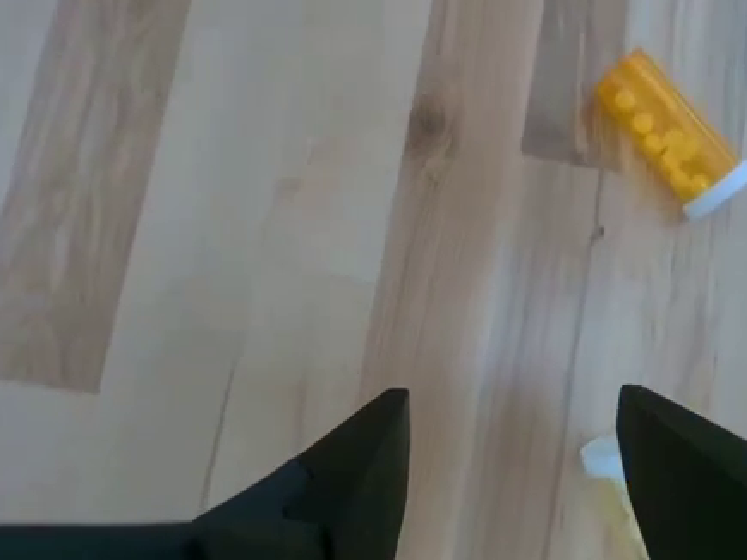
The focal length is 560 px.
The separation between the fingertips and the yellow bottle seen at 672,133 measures 14.7 centimeters.
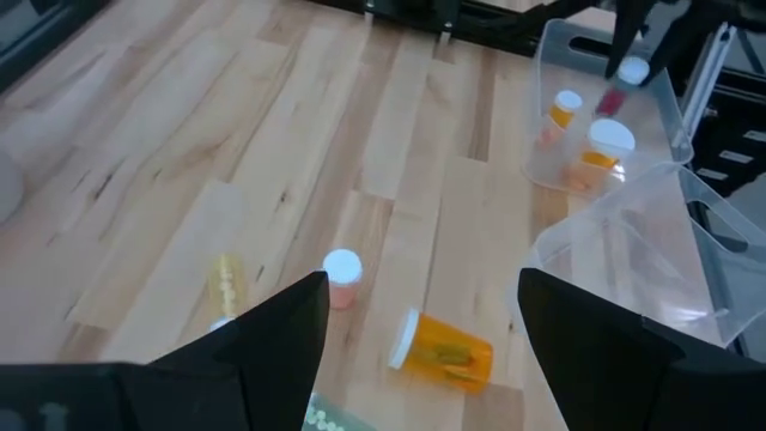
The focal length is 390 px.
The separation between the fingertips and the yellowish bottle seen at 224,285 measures 24.2 centimeters.
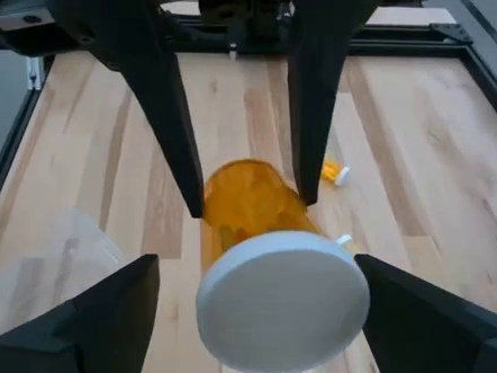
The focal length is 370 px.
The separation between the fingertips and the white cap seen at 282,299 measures 1.8 centimeters.
